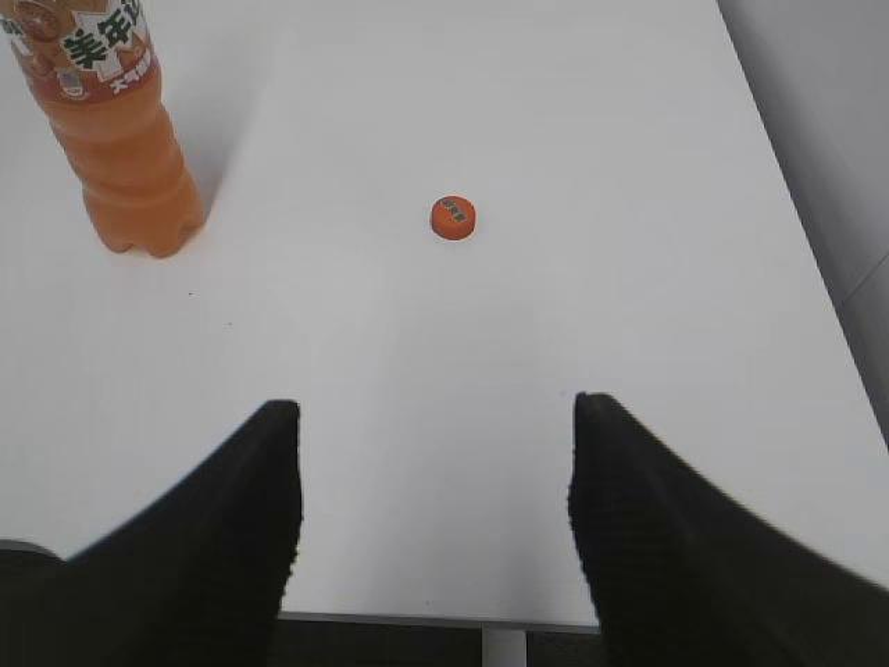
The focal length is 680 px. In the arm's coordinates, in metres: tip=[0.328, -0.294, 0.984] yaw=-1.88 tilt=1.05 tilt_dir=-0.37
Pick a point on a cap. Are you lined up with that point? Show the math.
Cap: pixel (454, 217)
Spot straight below the gripper: (379, 657)
Offset right in the picture: about 0.036 m
Offset up in the picture: about 0.242 m
Picture right, in the arm's axes = (cos(yaw), sin(yaw)) = (cos(-1.88), sin(-1.88)) = (-0.304, -0.953)
Picture up, in the arm's axes = (-sin(yaw), cos(yaw)) = (0.953, -0.304)
Move = offset right * picture right + offset up * picture up = 0.036 * (-0.304, -0.953) + 0.242 * (0.953, -0.304) = (0.220, -0.108) m
Target = tip + move = (0.328, -0.294) + (0.220, -0.108) = (0.548, -0.402) m
Length of the move = sqrt(0.220^2 + (-0.108)^2) = 0.245 m
Lined up (within 0.02 m)? 0.245 >= 0.02, so no
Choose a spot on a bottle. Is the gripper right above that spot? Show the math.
Bottle: pixel (118, 154)
Spot straight below the gripper: (379, 657)
Offset right in the picture: about -0.136 m
Offset up in the picture: about 0.202 m
Picture right, in the arm's axes = (cos(yaw), sin(yaw)) = (cos(-1.88), sin(-1.88)) = (-0.304, -0.953)
Picture up, in the arm's axes = (-sin(yaw), cos(yaw)) = (0.953, -0.304)
Move = offset right * picture right + offset up * picture up = -0.136 * (-0.304, -0.953) + 0.202 * (0.953, -0.304) = (0.234, 0.068) m
Target = tip + move = (0.328, -0.294) + (0.234, 0.068) = (0.562, -0.226) m
Length of the move = sqrt(0.234^2 + 0.068^2) = 0.244 m
Lined up (within 0.02 m)? 0.244 >= 0.02, so no
